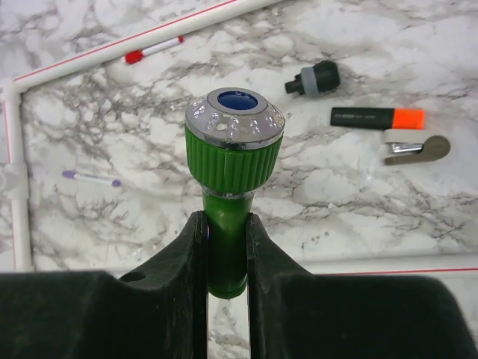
Would the black cap @ [314, 78] appear on the right or left if this photo were shown unmirrored?
A. right
B. left
A
Suppose the black cap @ [314, 78] and the green faucet @ [233, 149] were shifted, keeping their distances from the camera, so it looked straight through both. Which would be at the back, the green faucet @ [233, 149] or the black cap @ [314, 78]?
A. the black cap
B. the green faucet
A
Which way, left or right in the image, would the black cap @ [314, 78] be shoved if the green faucet @ [233, 149] were pushed straight into it?
A. right
B. left
A
